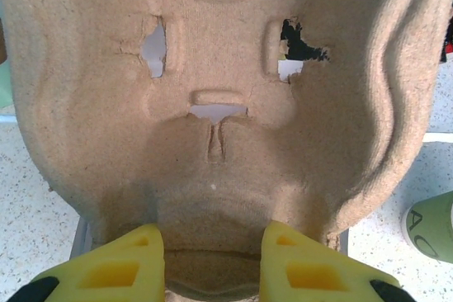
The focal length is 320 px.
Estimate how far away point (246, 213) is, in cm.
8.6
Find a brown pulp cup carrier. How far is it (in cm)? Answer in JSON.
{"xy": [216, 52], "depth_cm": 11.1}
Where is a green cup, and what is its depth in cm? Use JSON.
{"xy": [439, 220], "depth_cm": 30.6}
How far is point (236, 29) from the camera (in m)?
0.108
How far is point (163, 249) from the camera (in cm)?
7.5
